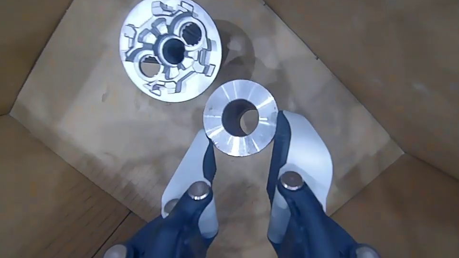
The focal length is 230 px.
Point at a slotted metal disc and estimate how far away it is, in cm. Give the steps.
Pixel: (168, 58)
Edge pixels: (119, 48), (221, 48)
Size in pixels = 221 - 119 = 102 px
Physical size: about 5.7 cm
Depth = focal length * physical size / size in pixels = 230 * 5.7 / 102 = 12.9 cm
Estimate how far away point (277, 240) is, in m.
0.09
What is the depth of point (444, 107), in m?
0.09
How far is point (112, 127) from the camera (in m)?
0.20
